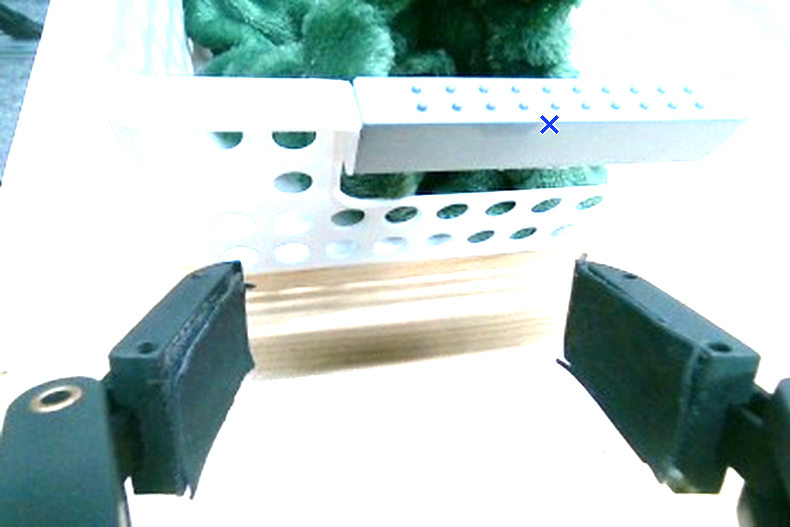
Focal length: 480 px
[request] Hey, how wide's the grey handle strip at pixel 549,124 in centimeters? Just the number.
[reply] 1.6
